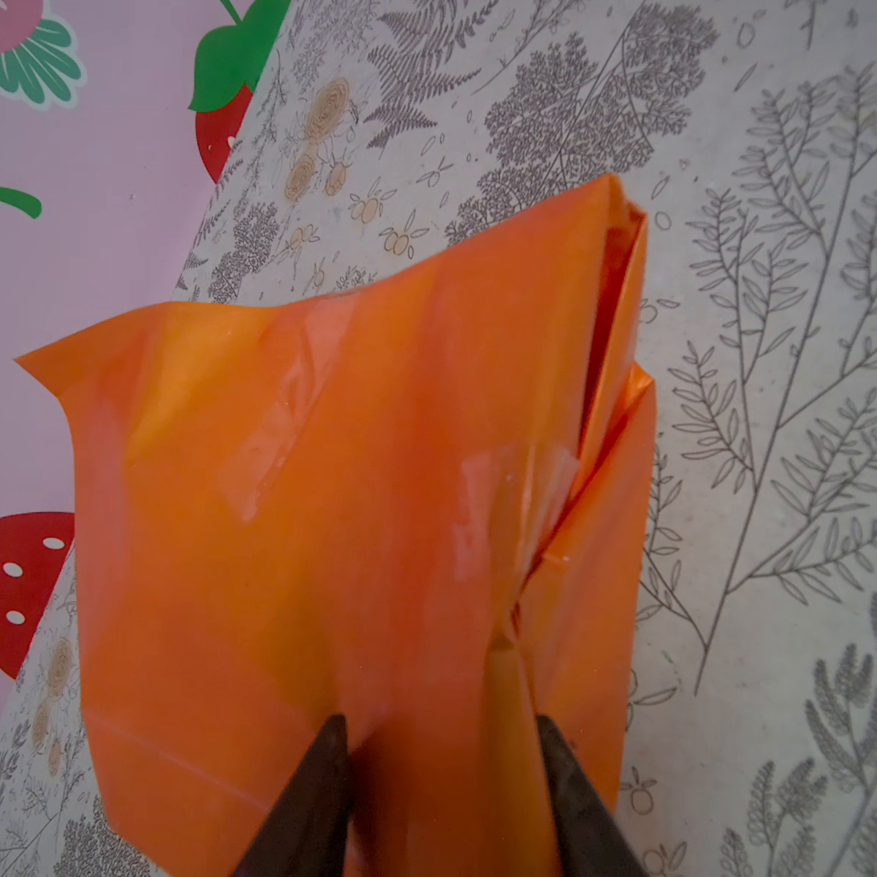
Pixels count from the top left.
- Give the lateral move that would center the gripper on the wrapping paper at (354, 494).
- left: 2.0 centimetres
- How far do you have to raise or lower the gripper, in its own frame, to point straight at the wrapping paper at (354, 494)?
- up: 3.3 centimetres
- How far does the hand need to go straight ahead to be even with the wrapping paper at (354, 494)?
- 2.9 centimetres
